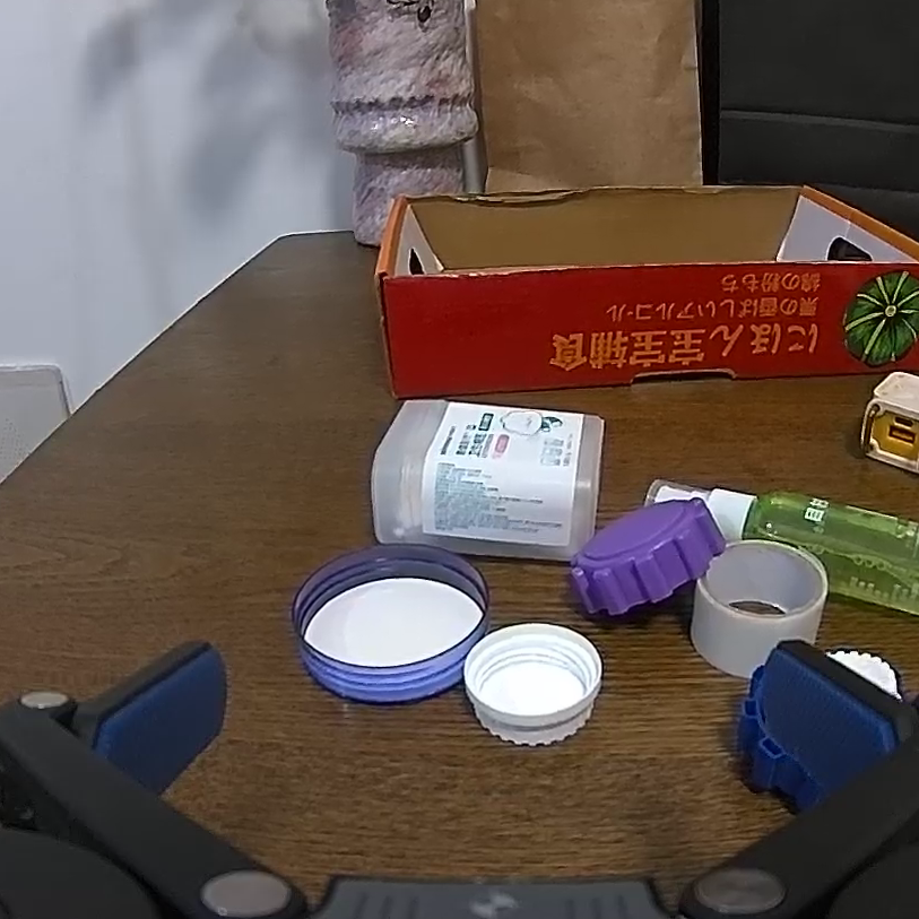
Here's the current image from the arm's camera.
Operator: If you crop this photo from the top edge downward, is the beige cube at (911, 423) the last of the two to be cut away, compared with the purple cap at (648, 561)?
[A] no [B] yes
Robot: [A]
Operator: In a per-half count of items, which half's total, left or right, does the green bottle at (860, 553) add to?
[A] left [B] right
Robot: [B]
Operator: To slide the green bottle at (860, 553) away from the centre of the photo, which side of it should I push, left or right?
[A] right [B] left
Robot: [B]
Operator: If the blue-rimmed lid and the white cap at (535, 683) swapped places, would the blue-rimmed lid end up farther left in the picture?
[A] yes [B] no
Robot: [B]
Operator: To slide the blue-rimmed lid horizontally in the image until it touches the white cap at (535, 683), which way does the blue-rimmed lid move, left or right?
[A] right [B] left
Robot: [A]
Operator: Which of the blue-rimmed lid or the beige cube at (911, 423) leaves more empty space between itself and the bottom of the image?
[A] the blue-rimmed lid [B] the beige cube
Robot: [B]
